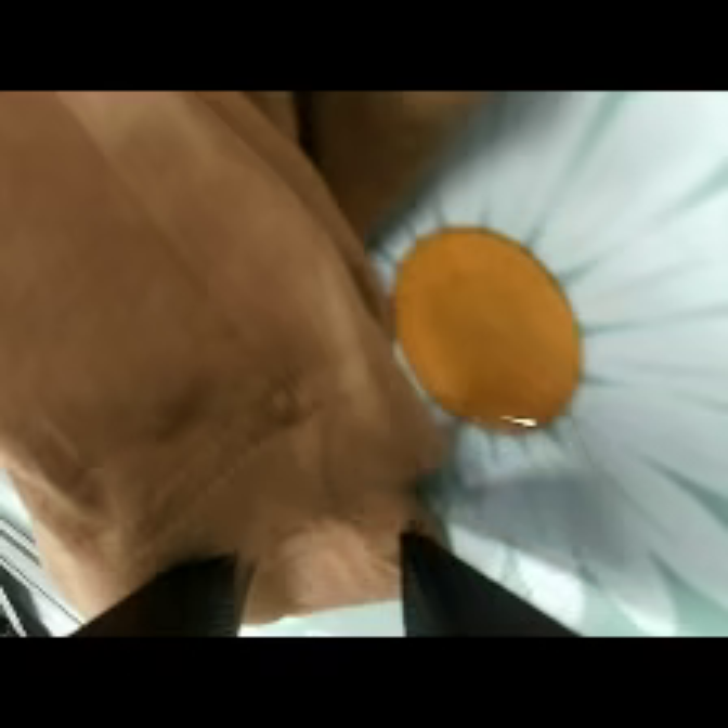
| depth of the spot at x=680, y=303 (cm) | 9.7 |
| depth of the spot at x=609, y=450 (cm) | 11.7 |
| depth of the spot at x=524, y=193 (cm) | 10.3 |
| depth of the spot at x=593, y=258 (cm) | 10.2 |
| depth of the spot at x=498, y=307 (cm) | 11.5 |
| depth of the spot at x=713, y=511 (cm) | 11.0 |
